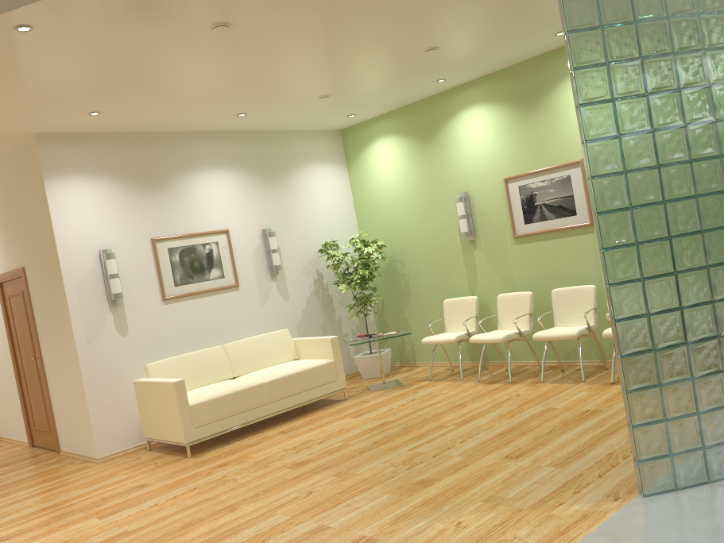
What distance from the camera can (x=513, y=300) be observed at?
7.87 metres

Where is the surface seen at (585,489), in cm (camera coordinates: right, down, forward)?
(133, 130, 416)

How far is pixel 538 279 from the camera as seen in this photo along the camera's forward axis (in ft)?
25.8

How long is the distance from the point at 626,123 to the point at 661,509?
6.84ft

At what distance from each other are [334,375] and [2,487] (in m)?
3.46

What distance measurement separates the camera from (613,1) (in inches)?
151

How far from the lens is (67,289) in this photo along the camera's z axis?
23.2ft

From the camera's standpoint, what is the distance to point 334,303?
9.40 meters

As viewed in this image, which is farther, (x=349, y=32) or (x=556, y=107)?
(x=556, y=107)

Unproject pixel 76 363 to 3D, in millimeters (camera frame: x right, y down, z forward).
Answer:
(-2875, 926, 7120)

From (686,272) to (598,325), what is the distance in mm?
3622

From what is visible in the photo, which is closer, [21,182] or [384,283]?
[21,182]

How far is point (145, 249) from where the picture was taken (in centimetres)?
767

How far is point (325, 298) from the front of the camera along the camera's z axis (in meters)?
9.31

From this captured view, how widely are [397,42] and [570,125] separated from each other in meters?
2.26

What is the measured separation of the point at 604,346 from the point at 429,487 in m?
3.50

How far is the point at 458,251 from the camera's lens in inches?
339

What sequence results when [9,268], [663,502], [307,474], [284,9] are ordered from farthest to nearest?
[9,268]
[307,474]
[284,9]
[663,502]

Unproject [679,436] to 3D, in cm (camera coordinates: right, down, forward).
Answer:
(177, 92, 391)

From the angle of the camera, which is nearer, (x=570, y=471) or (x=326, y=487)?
(x=570, y=471)

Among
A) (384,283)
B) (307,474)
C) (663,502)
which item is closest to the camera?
(663,502)

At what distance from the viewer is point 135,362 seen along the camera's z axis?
7.46 metres

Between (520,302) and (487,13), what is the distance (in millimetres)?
3288
